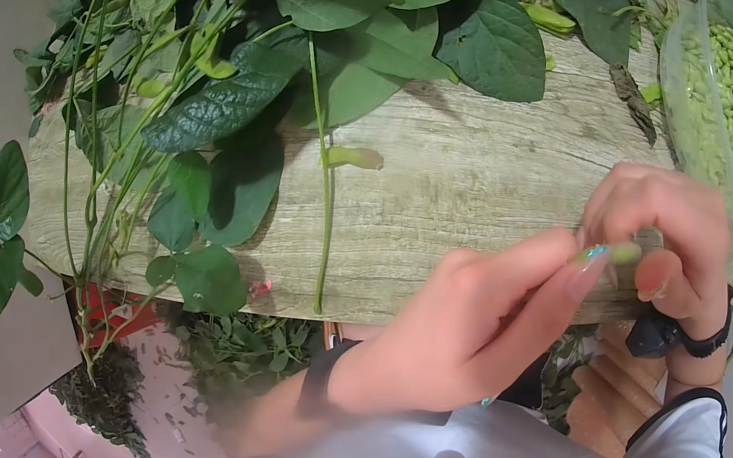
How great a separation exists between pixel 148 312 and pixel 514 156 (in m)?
1.223

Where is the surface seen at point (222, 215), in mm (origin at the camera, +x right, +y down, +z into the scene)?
(-99, -9, 206)

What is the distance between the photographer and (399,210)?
20.5 cm

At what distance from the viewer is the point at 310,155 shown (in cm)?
20.6

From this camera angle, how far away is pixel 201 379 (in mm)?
1092

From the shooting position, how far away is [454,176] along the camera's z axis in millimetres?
198

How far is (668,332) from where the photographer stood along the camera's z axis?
159mm

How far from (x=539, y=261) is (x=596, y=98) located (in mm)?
163

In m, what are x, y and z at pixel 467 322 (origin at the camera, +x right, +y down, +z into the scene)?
(0.037, 0.035, 0.114)

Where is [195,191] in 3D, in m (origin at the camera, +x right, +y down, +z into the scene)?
(-0.106, -0.023, 0.179)

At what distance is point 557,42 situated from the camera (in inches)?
6.87

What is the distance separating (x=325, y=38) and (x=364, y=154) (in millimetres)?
81

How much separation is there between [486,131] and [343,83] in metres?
0.098

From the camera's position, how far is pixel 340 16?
0.506 ft

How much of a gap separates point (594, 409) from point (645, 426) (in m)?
0.706

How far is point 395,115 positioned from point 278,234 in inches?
4.34

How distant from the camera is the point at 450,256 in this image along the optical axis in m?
0.136

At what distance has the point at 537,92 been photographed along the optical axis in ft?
0.593
